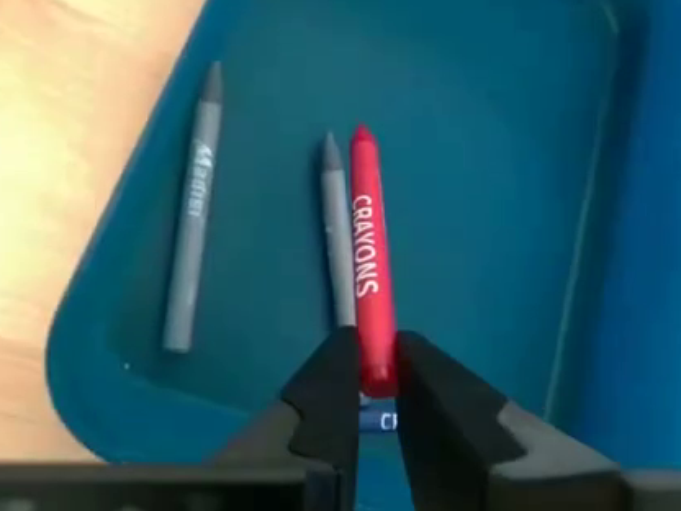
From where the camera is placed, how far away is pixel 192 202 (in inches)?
6.21

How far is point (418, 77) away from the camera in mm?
205

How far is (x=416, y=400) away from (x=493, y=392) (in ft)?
0.052

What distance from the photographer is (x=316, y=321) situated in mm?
174

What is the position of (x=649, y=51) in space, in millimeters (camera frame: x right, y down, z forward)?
(140, -92, 242)

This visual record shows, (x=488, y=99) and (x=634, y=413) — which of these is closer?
(x=634, y=413)

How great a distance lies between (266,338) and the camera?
0.166m

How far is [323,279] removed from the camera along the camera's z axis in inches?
6.96

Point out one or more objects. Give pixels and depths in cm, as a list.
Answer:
- red crayon (365, 233): 11.6 cm
- blue bin (496, 112): 22.0 cm

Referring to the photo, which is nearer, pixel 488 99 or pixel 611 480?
pixel 611 480

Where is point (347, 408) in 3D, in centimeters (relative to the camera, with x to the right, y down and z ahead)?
(0.1, 2.0, 7.0)

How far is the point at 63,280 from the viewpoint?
143 millimetres

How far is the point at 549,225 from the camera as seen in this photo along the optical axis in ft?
0.732

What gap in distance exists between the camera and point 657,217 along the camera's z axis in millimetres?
209

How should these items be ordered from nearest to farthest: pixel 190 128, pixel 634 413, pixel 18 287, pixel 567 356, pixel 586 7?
pixel 18 287 < pixel 190 128 < pixel 634 413 < pixel 567 356 < pixel 586 7

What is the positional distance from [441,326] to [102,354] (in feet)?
0.373

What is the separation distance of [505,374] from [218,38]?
0.516 feet

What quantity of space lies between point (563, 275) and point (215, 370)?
0.147 metres
